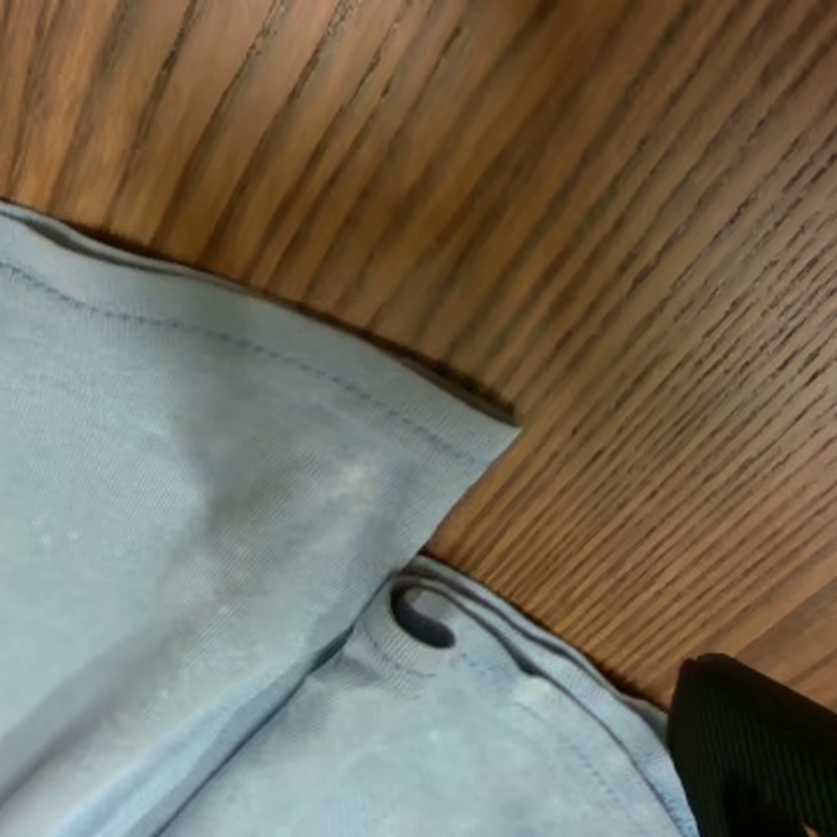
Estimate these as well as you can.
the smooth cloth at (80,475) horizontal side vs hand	left
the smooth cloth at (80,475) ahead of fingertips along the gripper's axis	7.0 centimeters
